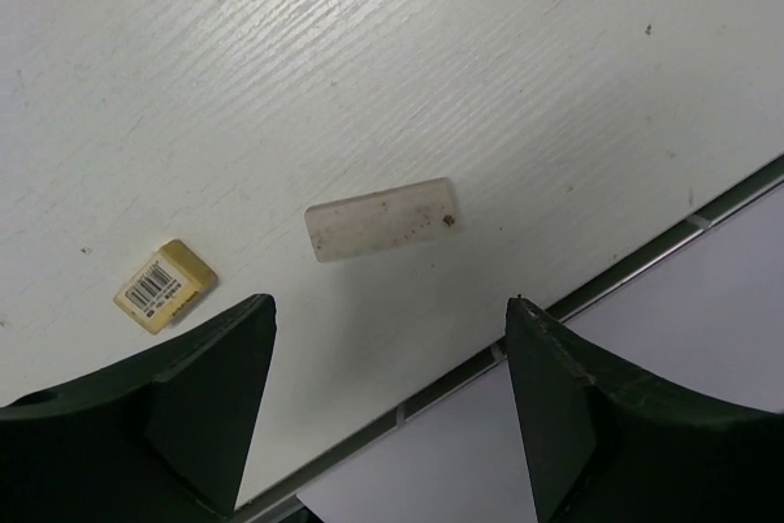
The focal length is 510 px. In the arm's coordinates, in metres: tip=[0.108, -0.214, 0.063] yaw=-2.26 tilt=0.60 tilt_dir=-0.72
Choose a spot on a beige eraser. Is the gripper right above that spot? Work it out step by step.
Beige eraser: pixel (174, 277)
Where the gripper would land: (391, 253)
Error right in the image ~ -0.082 m
Error up in the image ~ -0.006 m
Image right, in the arm's axes = (cos(yaw), sin(yaw)) = (cos(-2.26), sin(-2.26)) = (-0.636, -0.772)
Image up, in the arm's axes = (-sin(yaw), cos(yaw)) = (0.772, -0.636)
Move = error right * image right + error up * image up = -0.082 * (-0.636, -0.772) + (-0.006) * (0.772, -0.636) = (0.048, 0.067) m
New position = tip + move = (0.108, -0.214) + (0.048, 0.067) = (0.156, -0.147) m
Distance to move = sqrt(0.048**2 + 0.067**2) = 0.082 m
Lined up (within 0.02 m)? 0.082 >= 0.02, so no
